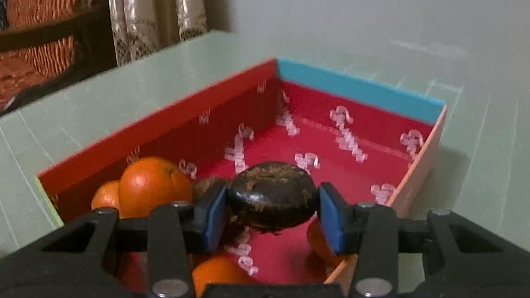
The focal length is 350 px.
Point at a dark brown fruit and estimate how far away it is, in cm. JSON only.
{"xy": [270, 199], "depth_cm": 11.4}
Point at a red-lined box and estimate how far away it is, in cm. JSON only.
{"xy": [355, 90], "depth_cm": 27.9}
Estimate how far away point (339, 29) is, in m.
0.537
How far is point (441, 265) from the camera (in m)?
0.062
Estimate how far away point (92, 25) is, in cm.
69.3
